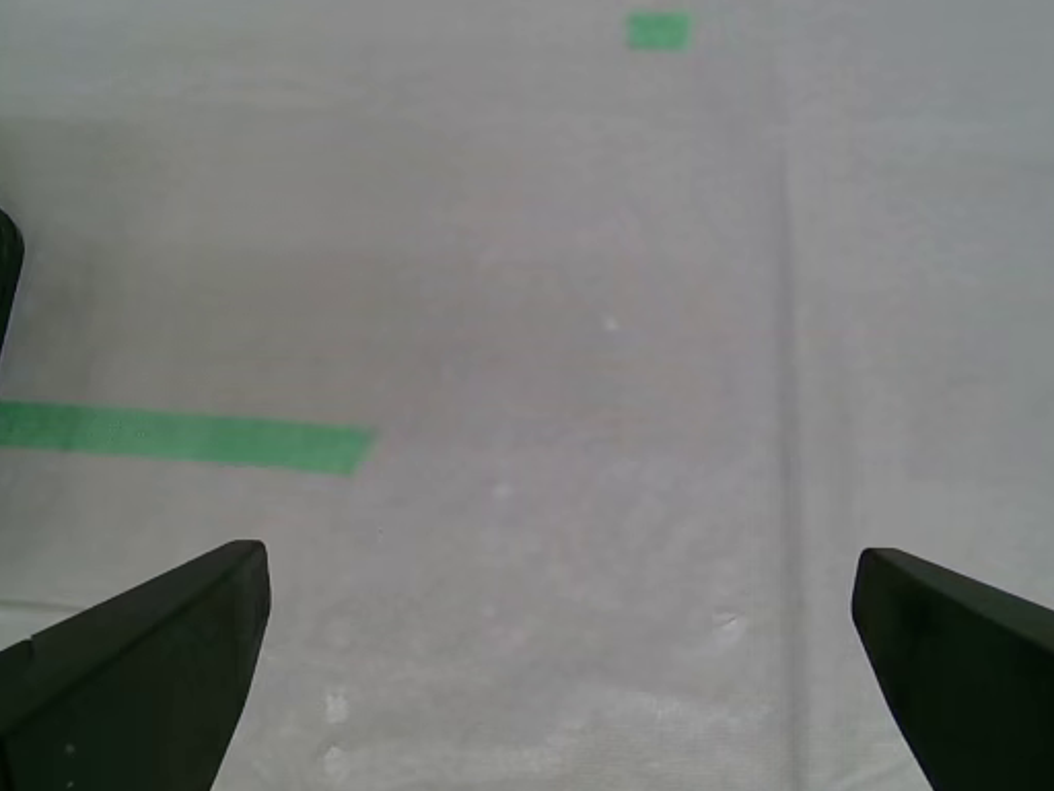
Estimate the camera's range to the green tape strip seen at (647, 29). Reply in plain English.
The z-distance from the camera to the green tape strip seen at (647, 29) is 368mm.
